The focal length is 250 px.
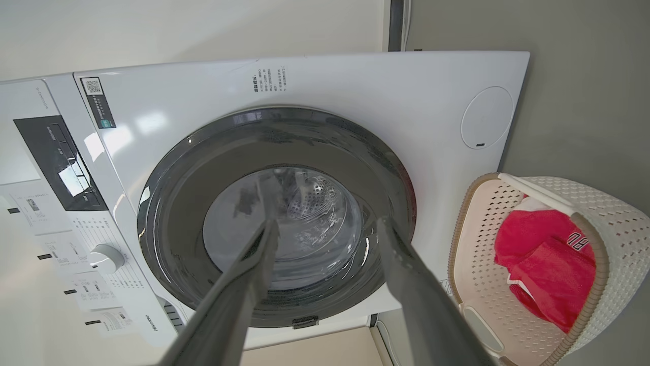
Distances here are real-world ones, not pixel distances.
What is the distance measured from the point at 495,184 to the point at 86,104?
65.1 cm

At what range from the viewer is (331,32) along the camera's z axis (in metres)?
0.842

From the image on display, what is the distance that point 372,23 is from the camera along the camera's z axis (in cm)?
85.6

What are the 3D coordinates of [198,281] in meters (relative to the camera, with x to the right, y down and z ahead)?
(-0.247, 0.151, 0.481)

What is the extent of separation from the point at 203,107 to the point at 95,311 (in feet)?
2.072

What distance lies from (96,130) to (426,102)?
54.0 centimetres

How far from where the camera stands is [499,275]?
1.706 feet

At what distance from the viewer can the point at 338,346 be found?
1.602m

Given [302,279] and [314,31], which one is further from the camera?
[314,31]

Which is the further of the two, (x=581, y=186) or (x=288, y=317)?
(x=288, y=317)

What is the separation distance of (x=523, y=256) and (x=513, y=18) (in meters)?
0.444

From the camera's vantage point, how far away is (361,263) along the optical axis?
0.545 meters

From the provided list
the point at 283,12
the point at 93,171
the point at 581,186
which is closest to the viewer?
the point at 581,186

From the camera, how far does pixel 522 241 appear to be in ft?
1.413

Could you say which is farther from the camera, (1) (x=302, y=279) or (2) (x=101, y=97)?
(1) (x=302, y=279)

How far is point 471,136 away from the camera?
471 millimetres

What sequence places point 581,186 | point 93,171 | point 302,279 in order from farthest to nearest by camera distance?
point 302,279 → point 93,171 → point 581,186

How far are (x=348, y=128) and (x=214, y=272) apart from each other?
14.66 inches

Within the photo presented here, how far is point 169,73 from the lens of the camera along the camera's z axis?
0.339m

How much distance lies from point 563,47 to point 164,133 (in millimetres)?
642

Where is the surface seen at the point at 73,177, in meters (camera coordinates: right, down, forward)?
(-0.438, -0.046, 0.415)

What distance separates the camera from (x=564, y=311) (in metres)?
0.362

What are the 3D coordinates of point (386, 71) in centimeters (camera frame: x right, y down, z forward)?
(9.6, -20.8, 38.6)
